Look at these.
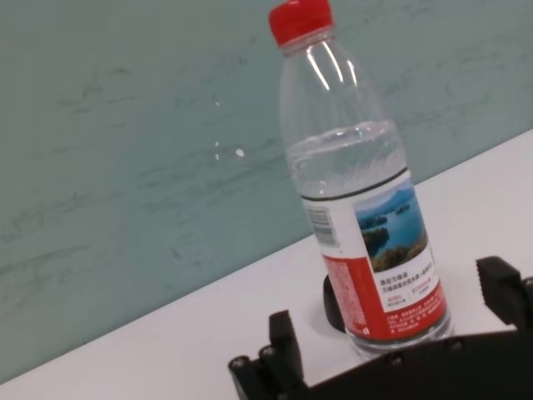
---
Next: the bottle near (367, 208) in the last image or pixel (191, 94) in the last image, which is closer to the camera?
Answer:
The bottle near (367, 208) in the last image.
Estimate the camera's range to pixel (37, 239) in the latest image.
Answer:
48 centimeters.
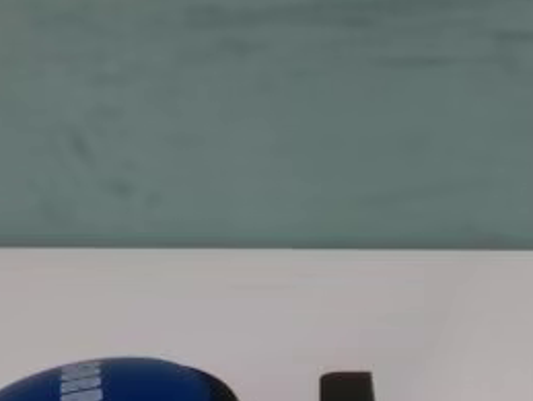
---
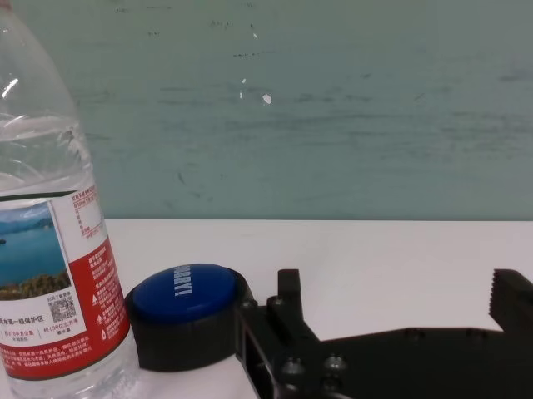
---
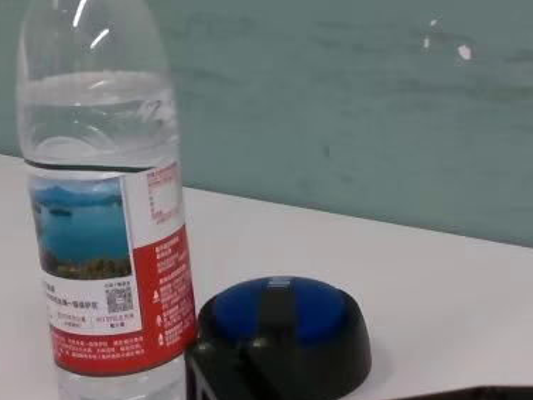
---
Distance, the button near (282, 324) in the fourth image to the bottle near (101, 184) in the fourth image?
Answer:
18 centimeters.
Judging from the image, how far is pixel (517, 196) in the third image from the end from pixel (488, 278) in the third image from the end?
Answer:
4 centimeters.
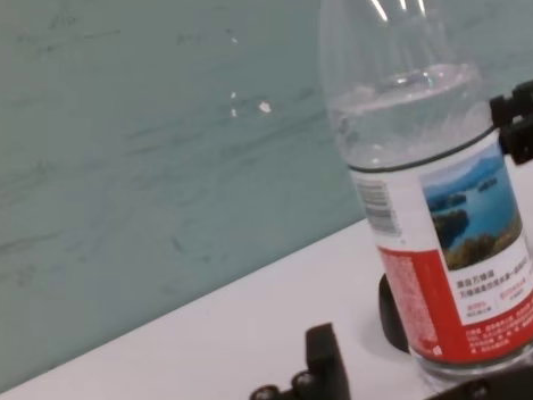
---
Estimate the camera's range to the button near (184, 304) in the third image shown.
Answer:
29 centimeters.
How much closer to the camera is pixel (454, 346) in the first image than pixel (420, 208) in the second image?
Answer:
37 centimeters.
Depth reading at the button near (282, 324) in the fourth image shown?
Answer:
16 centimeters.
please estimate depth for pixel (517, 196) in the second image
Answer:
49 centimeters.
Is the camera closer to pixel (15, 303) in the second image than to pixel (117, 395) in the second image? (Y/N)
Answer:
N.
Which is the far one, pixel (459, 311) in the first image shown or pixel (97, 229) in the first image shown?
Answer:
Pixel (97, 229) in the first image shown.
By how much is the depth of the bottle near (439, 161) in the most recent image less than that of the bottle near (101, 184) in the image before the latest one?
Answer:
7 centimeters.
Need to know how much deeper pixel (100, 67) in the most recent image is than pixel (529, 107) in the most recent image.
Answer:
11 centimeters.
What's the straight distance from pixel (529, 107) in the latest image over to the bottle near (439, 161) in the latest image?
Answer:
17 centimeters.
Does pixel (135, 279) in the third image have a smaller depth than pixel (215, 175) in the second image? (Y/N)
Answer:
Y.
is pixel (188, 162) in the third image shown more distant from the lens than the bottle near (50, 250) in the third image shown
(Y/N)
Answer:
Y.
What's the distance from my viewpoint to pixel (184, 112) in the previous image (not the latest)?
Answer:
70 centimeters.
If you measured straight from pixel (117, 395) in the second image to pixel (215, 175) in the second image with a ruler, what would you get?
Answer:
22 centimeters.
